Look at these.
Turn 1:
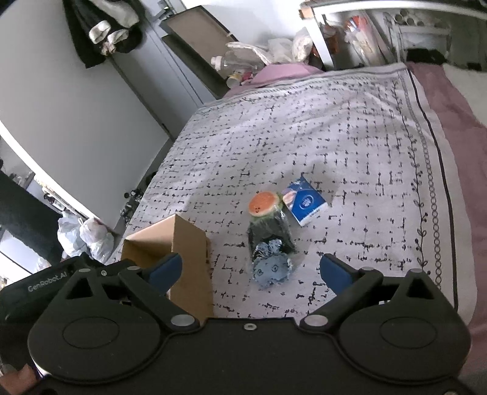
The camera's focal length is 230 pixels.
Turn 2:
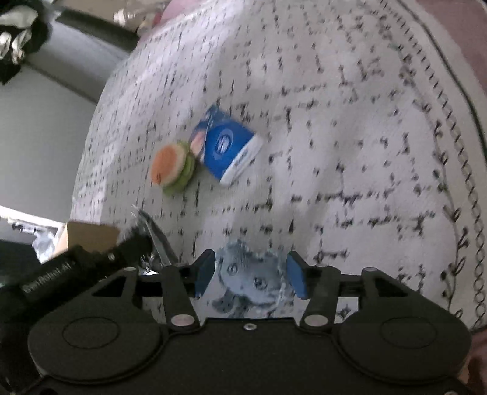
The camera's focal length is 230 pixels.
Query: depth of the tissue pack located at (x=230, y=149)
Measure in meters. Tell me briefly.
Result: The tissue pack located at (x=230, y=149) sits about 0.190 metres away.
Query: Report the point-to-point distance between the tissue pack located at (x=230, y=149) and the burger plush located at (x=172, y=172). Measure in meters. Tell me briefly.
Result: It's about 0.066 metres.
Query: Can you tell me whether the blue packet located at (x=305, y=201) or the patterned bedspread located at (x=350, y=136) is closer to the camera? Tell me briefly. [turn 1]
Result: The blue packet.
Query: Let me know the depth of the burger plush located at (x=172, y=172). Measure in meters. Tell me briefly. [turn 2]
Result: 0.213 metres from the camera.
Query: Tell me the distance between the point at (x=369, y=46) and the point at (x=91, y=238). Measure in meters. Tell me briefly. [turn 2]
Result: They're about 0.380 metres apart.
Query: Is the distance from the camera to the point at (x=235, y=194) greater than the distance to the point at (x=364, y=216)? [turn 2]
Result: yes
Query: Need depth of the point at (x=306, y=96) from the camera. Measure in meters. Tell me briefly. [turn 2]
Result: Close to 0.192 metres.
